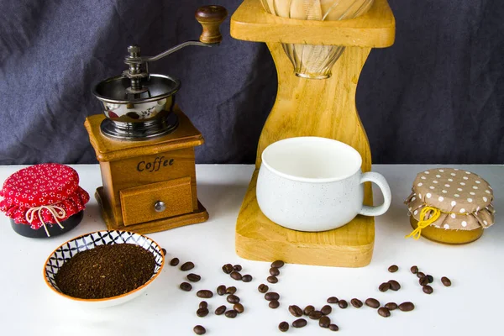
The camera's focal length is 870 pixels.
In the depth comparison of the spot at pixel (118, 2) and the white enamel mug, the closer one is the white enamel mug.
Along the camera's viewing axis, the twine bow on jar is 0.810 meters out.
In camera coordinates, the jar with brown polka dot cover at (449, 206) has a depth of 0.794 meters.
The ceramic bowl lies at roughly 0.795 meters from the camera.
